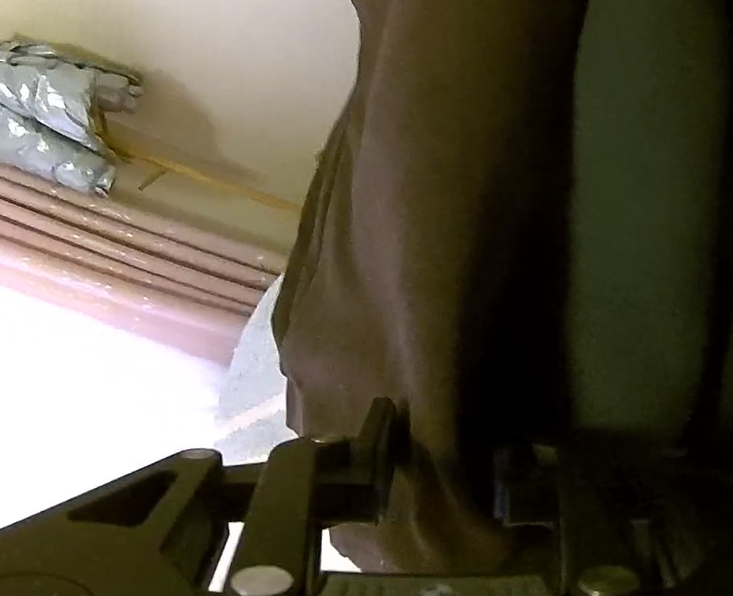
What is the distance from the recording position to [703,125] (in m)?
0.080

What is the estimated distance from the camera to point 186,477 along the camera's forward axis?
8.8cm

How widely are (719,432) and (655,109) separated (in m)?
0.057

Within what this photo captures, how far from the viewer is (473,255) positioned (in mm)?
100

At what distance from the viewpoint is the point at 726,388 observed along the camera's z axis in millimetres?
88

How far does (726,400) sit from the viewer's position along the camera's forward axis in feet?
0.291

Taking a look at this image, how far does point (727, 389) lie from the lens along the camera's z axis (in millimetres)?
88

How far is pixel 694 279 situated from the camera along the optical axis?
0.085m

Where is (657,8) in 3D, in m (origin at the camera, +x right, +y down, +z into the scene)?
(0.044, -0.046, 0.077)

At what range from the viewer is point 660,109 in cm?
8.1

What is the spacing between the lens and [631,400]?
9.2 centimetres

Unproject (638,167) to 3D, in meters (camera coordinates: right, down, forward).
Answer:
(0.042, -0.021, 0.085)

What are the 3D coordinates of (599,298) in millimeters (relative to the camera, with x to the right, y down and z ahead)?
(39, 0, 94)
